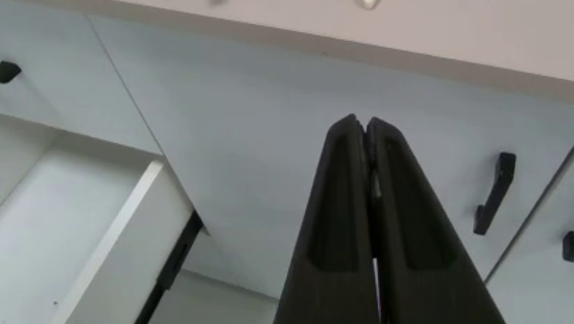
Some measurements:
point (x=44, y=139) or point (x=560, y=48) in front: point (x=560, y=48)
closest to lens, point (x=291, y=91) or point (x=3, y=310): point (x=291, y=91)
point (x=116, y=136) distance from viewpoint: 0.569m
